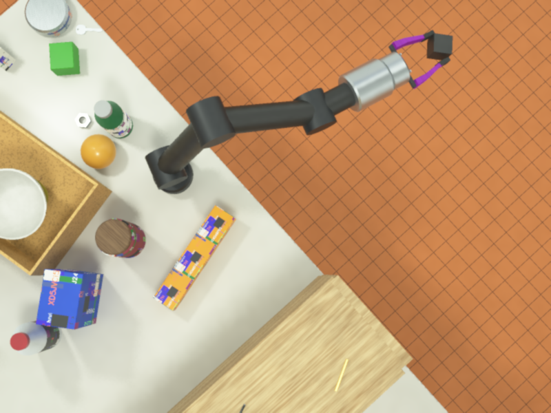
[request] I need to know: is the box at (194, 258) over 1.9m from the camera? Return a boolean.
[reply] false
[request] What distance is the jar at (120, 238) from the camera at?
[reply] 1.31m
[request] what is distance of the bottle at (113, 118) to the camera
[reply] 1.34m
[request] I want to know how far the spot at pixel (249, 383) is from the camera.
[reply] 1.10m
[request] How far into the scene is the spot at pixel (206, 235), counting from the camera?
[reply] 1.41m
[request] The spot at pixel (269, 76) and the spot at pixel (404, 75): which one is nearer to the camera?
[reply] the spot at pixel (404, 75)
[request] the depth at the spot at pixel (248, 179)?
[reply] 2.27m
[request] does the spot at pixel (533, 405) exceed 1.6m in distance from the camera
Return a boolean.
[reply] true
